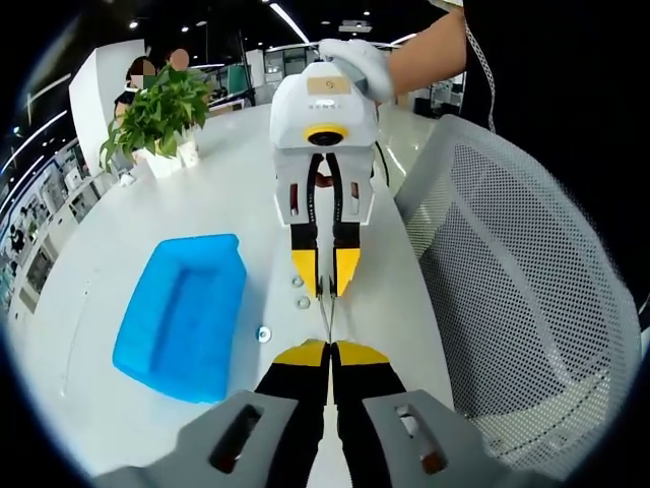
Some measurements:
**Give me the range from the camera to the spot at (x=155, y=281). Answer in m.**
I'd say 0.186 metres.

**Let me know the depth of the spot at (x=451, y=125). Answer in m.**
It's about 0.224 metres away.

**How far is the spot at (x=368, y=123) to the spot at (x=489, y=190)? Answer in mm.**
I get 175 millimetres.

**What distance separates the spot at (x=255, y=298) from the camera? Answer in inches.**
Approximately 8.4 inches.

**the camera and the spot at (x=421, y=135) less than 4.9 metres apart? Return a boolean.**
true

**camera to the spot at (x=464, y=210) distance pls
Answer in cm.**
Looks like 22.2 centimetres.

